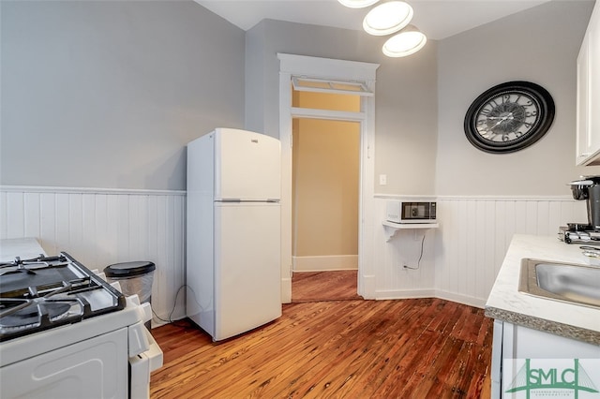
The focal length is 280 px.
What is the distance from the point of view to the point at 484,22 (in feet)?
8.84

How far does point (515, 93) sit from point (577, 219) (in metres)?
1.21

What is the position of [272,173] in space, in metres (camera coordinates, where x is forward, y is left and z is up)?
(2.27, 0.22, 0.21)

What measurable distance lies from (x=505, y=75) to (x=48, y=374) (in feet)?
11.6

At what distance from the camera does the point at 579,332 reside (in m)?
0.58

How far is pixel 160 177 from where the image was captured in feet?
7.50

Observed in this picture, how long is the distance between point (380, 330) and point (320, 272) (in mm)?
1743

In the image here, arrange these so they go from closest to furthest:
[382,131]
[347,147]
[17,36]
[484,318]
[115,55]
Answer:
[17,36] → [115,55] → [484,318] → [382,131] → [347,147]

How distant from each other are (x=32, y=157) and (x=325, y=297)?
263 centimetres

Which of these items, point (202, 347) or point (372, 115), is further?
point (372, 115)

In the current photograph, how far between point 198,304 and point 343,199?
2538 mm

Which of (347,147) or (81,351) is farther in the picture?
(347,147)

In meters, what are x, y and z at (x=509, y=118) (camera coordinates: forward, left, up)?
(2.58, -1.93, 0.75)

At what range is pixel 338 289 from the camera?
10.5 feet

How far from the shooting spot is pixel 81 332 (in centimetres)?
57

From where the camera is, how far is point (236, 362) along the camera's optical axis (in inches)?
70.6

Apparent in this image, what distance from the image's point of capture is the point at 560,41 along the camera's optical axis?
2.36 meters

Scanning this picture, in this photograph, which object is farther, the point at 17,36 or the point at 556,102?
the point at 556,102

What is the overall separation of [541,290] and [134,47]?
276 centimetres

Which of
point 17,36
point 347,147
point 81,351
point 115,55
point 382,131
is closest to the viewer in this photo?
point 81,351

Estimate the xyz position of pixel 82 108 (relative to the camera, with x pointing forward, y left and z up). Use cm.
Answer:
(191, 149, 62)

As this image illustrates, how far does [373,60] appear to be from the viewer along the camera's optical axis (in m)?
2.88

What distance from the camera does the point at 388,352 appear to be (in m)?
1.92
